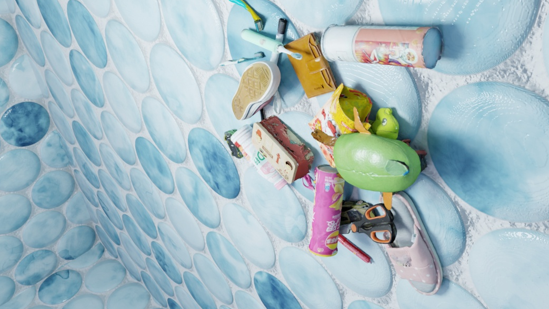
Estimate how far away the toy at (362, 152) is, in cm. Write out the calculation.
Edge pixels: (315, 129), (403, 189)
Real span across the view: about 20.5 cm
Apparent span = sqrt((403 - 315)^2 + (189 - 129)^2) = 107 px
Focal length: about 480 px
Depth = focal length * real span / apparent span = 480 * 20.5 / 107 = 92.0 cm
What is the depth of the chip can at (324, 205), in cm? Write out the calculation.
Edge pixels: (330, 165), (322, 256)
Real span across the view: about 21.7 cm
Apparent span = sqrt((330 - 322)^2 + (256 - 165)^2) = 91 px
Depth = focal length * real span / apparent span = 480 * 21.7 / 91 = 114.5 cm
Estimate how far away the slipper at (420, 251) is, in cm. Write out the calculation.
Edge pixels: (393, 194), (438, 291)
Real span across the view: about 23.6 cm
Apparent span = sqrt((438 - 393)^2 + (291 - 194)^2) = 107 px
Depth = focal length * real span / apparent span = 480 * 23.6 / 107 = 105.9 cm
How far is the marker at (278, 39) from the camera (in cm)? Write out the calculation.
Edge pixels: (283, 18), (274, 62)
Real span across the view: about 10.2 cm
Apparent span = sqrt((283 - 274)^2 + (62 - 18)^2) = 45 px
Depth = focal length * real span / apparent span = 480 * 10.2 / 45 = 108.8 cm
